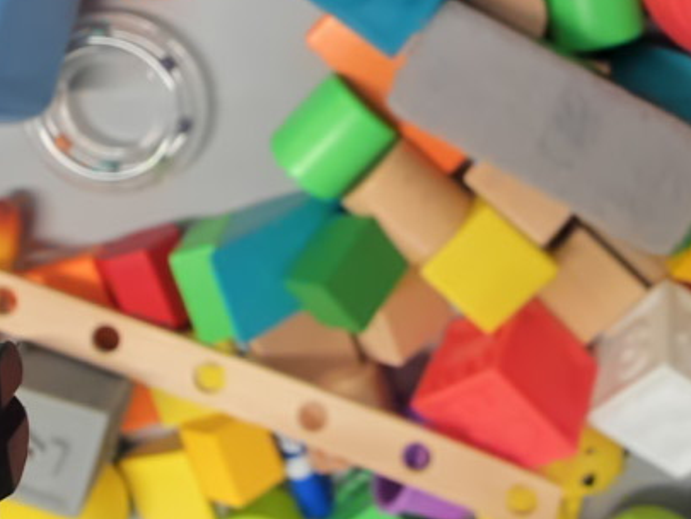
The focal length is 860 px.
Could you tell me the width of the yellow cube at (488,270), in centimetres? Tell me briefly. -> Close to 4.4 cm.
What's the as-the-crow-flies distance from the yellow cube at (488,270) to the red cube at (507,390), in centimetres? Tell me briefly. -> About 5.1 cm.
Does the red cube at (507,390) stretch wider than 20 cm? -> no
